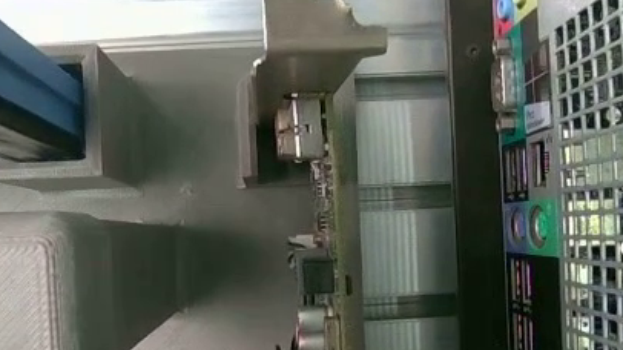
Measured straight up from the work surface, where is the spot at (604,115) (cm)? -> It's 7.2cm up.
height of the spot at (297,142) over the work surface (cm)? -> It's 7.7cm up.
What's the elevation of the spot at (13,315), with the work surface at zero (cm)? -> It's 14.0cm up.
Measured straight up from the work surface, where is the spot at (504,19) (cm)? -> Its height is 2.3cm.
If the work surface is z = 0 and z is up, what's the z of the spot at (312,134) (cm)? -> It's 7.8cm up.
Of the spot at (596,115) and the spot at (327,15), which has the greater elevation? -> It's the spot at (327,15).
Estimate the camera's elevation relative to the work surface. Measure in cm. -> The camera is at 21.3cm.
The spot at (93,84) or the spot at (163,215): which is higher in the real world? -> It's the spot at (93,84).
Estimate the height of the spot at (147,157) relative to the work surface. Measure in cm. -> Its height is 0.0cm.
